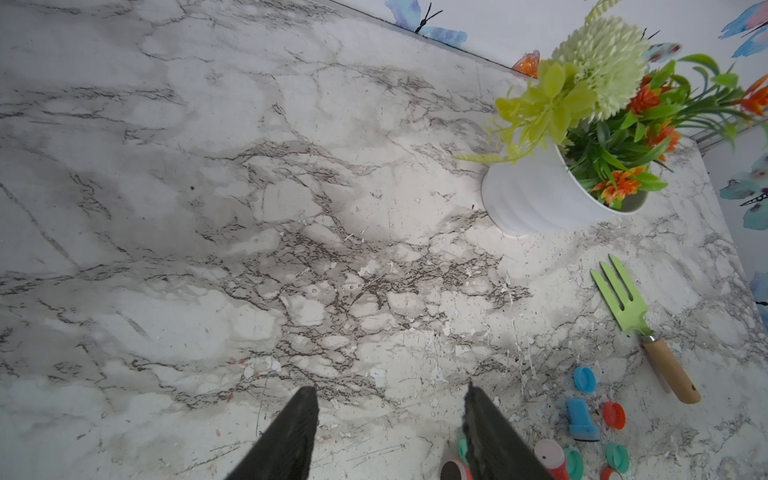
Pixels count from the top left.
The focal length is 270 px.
### Check which is nearer my gripper tips — the flower pot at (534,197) or the green fork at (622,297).
the flower pot

